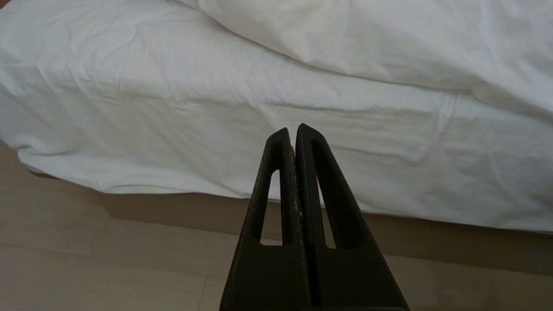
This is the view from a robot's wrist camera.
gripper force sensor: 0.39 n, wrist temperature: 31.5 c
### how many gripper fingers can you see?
there are two gripper fingers.

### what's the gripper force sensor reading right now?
the gripper force sensor reads 0.39 n.

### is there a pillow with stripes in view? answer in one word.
no

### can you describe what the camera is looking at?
the camera looks down at the side of a bed covered in rumpled white bedding, with a pale wood-look floor below it. a dark gripper with its two fingers close together points in from the bottom of the view. the lighting is fairly dim.

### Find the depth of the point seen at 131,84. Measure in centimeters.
59

